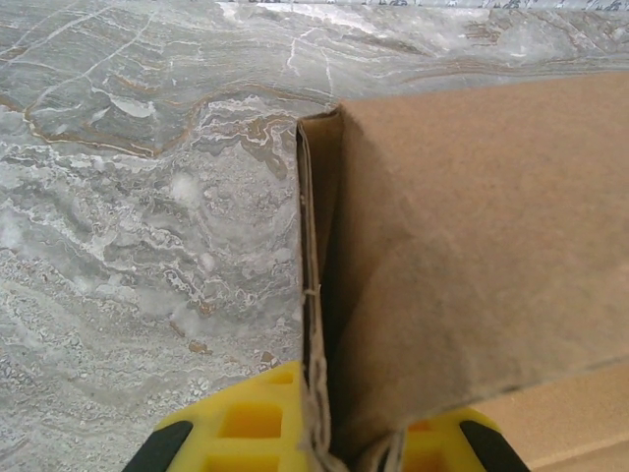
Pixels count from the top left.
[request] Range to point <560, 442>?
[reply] 17.7 centimeters
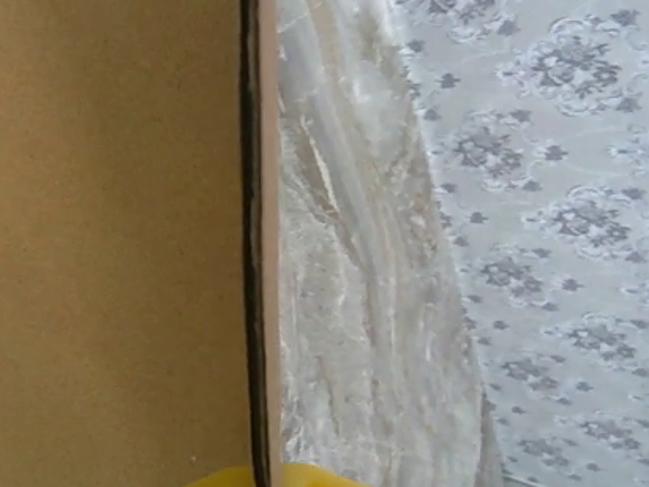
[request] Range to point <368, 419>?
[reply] 43.1 centimeters
